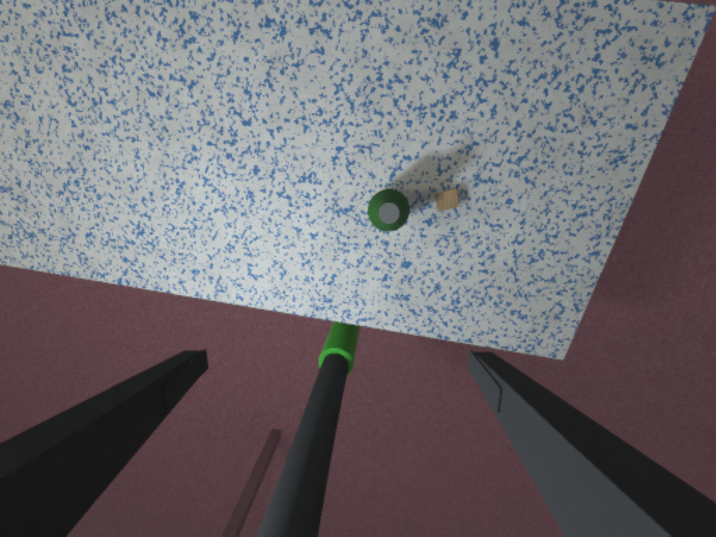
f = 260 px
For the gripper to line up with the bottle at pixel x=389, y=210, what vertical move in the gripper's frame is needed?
Roughly 6.2 cm up.
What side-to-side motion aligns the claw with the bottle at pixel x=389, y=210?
About 4.8 cm right.
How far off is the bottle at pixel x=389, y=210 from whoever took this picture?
37.3 cm, roughly.
